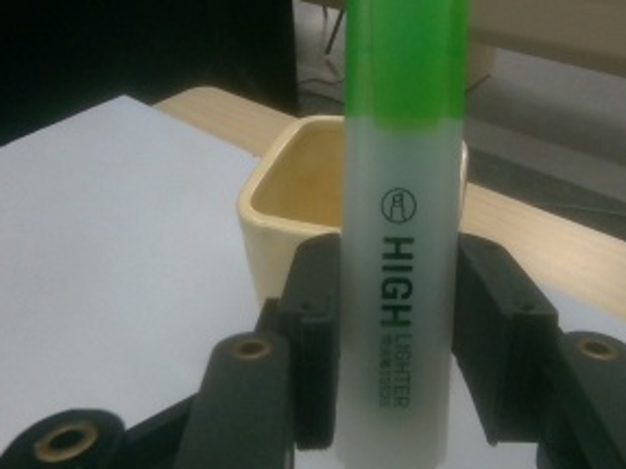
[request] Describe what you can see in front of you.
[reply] A highlighter with a green top is upright between my dark gripper fingers. Behind it, a cream-colored open container with rounded corners sits on a white surface. A light wood edge runs behind them, with a dark area and a gray floor in the background.
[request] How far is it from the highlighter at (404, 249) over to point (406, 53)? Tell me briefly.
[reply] Somewhere around 35 mm.
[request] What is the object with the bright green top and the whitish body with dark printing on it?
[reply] It is a highlighter.
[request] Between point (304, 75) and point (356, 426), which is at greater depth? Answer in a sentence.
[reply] Point (304, 75) is deeper.
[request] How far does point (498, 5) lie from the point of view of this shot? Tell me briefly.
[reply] Somewhere near 1395 mm.
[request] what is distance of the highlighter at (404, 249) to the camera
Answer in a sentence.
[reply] I'd estimate 88 mm.
